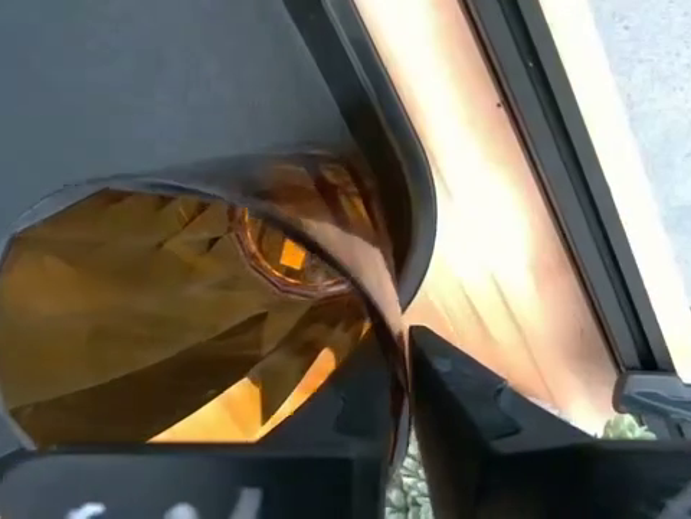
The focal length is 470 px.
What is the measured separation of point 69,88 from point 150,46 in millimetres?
39

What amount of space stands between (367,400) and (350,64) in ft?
0.464

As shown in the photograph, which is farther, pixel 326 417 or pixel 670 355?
pixel 670 355

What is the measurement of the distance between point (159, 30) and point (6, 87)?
69 millimetres

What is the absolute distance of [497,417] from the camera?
0.064 metres

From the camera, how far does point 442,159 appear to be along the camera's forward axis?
0.638 ft

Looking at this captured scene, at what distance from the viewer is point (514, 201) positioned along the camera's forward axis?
0.201m

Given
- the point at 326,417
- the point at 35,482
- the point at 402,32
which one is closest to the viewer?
the point at 35,482

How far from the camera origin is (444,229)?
206 millimetres

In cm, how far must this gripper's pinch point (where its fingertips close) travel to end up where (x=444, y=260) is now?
10.8

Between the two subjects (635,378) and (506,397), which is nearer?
(506,397)

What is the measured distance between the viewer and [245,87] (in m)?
0.192

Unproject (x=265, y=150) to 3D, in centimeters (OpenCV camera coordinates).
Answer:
(-3.4, -4.6, 20.1)

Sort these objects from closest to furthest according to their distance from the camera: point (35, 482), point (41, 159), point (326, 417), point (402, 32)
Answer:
point (35, 482), point (326, 417), point (402, 32), point (41, 159)

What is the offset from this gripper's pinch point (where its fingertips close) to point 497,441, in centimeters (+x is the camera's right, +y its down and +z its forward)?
(0.6, 0.5, -4.9)

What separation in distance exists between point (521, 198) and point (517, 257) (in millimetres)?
27

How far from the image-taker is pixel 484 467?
6.4 cm

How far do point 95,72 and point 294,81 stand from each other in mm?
81

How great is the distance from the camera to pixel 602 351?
8.84 inches

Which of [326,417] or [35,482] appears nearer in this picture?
[35,482]

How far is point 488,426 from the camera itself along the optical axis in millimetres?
63

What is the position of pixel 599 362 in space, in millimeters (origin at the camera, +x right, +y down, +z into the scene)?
(127, 51, 227)

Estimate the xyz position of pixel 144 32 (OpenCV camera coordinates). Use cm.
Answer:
(-7.9, -9.0, 18.6)

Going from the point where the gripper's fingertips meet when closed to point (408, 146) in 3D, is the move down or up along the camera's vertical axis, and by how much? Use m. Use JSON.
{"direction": "up", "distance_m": 0.064}

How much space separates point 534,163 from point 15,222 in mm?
232

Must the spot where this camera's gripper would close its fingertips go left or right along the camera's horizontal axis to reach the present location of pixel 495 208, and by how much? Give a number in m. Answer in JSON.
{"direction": "right", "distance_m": 0.052}

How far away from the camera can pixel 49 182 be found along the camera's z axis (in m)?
0.208
